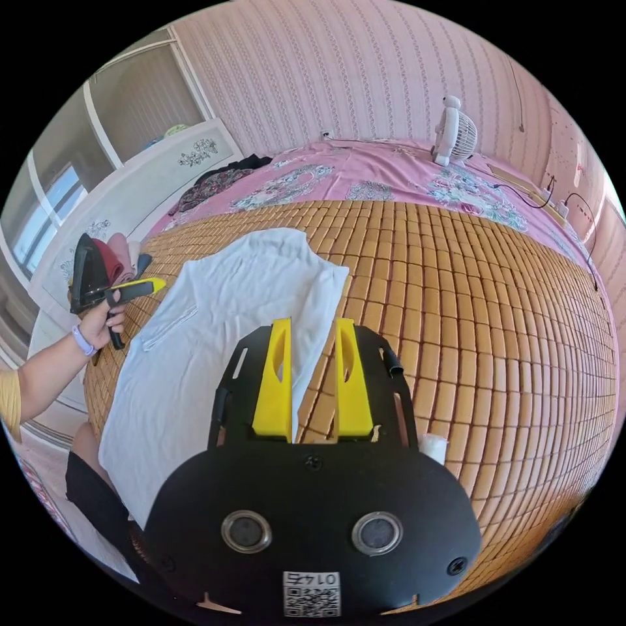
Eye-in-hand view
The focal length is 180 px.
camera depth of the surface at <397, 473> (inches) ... 1.5
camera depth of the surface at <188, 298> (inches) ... 12.0
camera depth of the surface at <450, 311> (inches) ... 7.0
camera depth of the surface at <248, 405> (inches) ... 2.5
